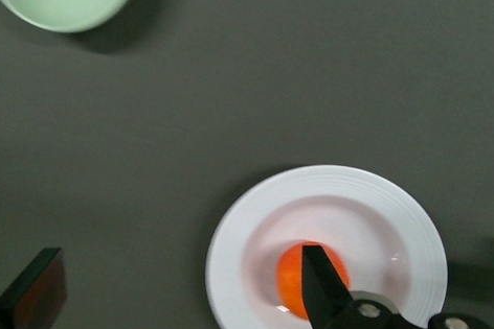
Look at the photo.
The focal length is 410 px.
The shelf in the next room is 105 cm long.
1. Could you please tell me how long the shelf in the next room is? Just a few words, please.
105 cm long
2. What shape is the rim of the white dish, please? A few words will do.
Round, like a circle
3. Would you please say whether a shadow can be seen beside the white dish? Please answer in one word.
Yes
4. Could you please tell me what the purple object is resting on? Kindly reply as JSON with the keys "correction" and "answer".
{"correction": "The object is orange, not purple.", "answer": "a white dish"}
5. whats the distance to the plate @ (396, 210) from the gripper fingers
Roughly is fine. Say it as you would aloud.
twenty-eight centimetres
